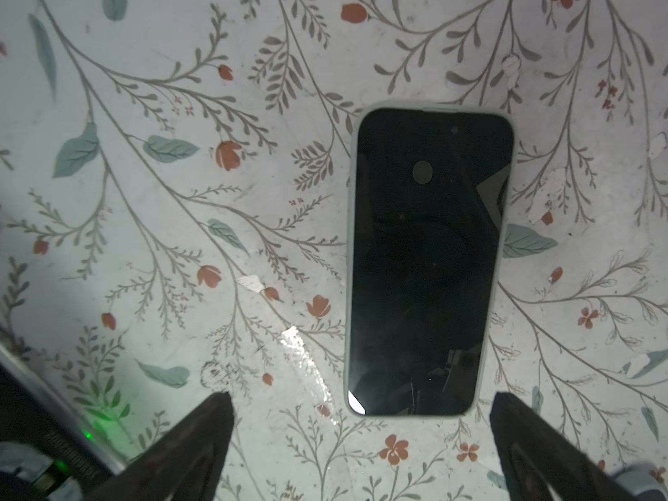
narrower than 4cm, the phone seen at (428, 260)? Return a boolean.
false
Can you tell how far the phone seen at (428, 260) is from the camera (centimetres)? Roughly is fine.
14cm
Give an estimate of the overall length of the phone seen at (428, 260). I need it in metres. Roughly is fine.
0.15m
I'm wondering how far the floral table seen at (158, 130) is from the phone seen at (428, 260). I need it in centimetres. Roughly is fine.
14cm
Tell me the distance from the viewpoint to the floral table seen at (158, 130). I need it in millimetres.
126mm
